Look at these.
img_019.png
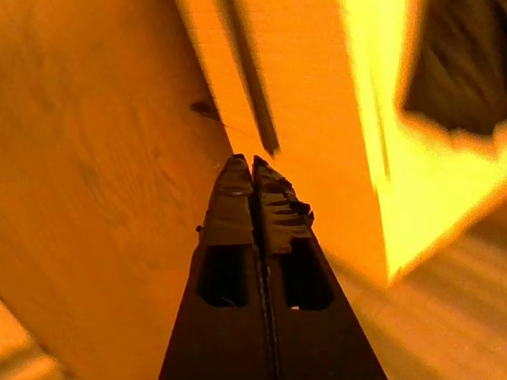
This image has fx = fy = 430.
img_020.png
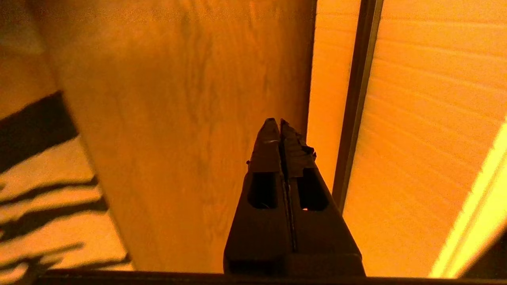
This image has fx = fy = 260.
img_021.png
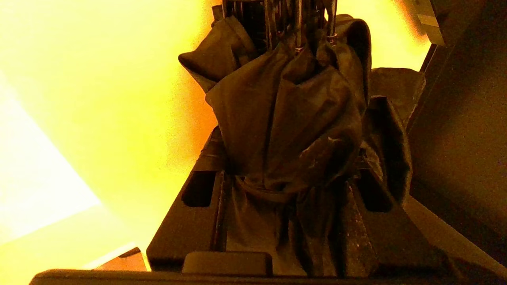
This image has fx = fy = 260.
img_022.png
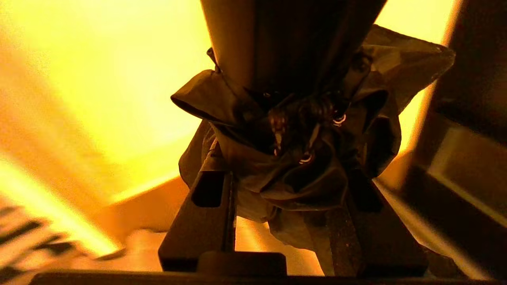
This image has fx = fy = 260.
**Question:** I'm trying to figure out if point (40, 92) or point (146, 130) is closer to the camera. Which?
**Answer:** point (40, 92)

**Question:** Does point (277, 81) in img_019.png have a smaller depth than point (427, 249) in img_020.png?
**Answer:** nope

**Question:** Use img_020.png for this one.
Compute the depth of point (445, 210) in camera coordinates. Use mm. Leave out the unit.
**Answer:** 235

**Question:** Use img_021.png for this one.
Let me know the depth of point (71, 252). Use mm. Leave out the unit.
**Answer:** 274

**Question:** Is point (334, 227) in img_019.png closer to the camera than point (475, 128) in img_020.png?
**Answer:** nope

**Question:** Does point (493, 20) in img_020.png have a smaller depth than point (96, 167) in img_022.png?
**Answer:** yep

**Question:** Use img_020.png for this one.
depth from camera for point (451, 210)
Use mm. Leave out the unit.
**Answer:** 229

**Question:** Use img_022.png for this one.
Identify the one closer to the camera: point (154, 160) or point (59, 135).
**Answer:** point (59, 135)

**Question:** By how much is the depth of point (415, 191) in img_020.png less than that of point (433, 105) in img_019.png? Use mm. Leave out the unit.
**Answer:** 118

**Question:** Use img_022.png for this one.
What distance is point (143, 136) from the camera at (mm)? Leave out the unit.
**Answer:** 355

